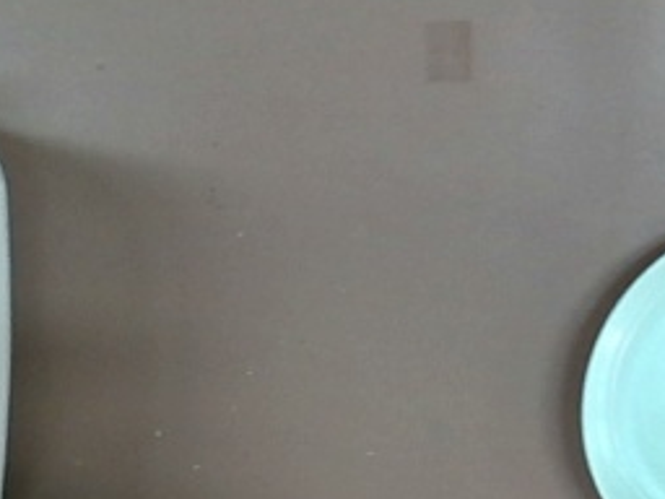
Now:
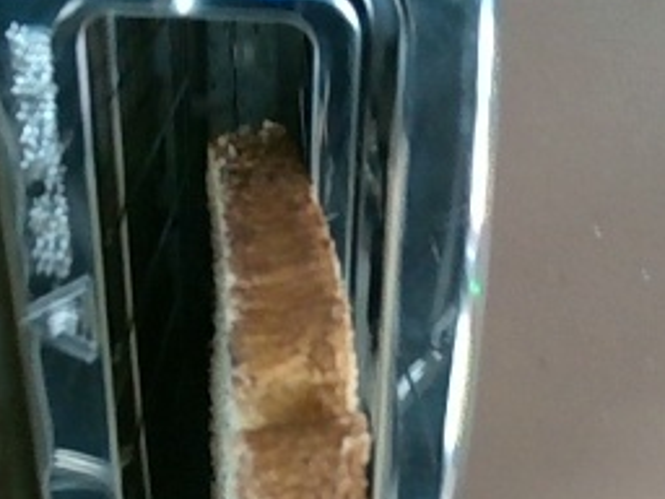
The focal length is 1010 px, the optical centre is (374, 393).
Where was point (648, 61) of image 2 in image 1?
[179, 319]
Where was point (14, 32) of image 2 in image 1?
out of view
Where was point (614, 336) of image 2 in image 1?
out of view
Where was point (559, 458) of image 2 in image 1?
out of view
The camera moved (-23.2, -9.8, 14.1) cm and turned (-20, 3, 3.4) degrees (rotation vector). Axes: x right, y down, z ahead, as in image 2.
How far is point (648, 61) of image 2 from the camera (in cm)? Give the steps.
Same point in image 1: (179, 319)
Lens distortion: small
Without the rotation = (179, 319) rotated by (20, -3, -3.4) degrees = (87, -49)
Shift in x = 87 − 648 = -561 px
Pixels from centre = 87 − 374 = -287 px
Depth = (focal length × move right − pixels from centre × move ahead) ÷ shift = (1010 × (-23.2) − (-287) × 14.1) ÷ (-561) = (-23432 − (-4046.7)) ÷ (-561) = -19385.3 ÷ (-561) = 34.6 cm
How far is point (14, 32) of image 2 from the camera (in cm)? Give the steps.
Same point in image 1: out of view, so can't triangulate
Depth ≈ 15.3 cm
